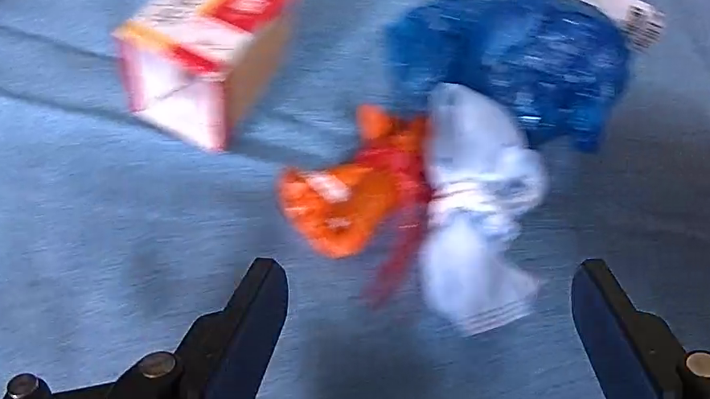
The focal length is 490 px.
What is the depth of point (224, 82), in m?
0.164
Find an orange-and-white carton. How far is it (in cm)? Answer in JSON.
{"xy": [211, 42], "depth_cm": 16.5}
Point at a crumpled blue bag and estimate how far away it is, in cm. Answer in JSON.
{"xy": [508, 54], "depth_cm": 17.8}
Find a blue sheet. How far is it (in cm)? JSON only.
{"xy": [49, 255], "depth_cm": 14.5}
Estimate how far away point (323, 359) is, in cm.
14.6
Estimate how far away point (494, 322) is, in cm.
16.2
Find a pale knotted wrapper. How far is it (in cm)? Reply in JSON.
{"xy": [480, 199], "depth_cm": 15.8}
